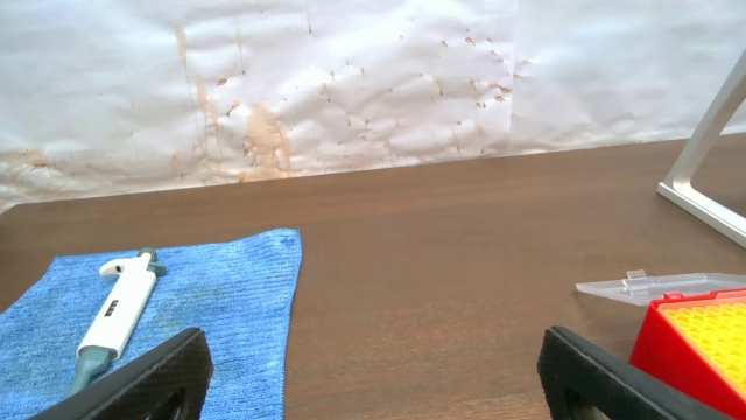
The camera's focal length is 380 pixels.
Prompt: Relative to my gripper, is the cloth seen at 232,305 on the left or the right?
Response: The lateral correction needed for the cloth seen at 232,305 is to the left.

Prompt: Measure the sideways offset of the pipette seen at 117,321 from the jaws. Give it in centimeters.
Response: The lateral offset of the pipette seen at 117,321 from the gripper fingertips is 22.6cm left.

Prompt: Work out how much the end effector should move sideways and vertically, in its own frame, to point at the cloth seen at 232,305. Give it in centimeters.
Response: The alignment correction needed for the cloth seen at 232,305 in the gripper's own frame is 13.9cm left and 16.5cm down.

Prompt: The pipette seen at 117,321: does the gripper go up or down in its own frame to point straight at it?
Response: To aim directly at the pipette seen at 117,321, the end effector must shift, in its own frame, down.

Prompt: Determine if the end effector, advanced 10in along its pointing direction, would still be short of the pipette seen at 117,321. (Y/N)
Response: N.

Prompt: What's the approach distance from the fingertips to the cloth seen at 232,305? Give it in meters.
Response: The forward distance from the fingertips along the gripper's axis to the cloth seen at 232,305 is 0.201m.

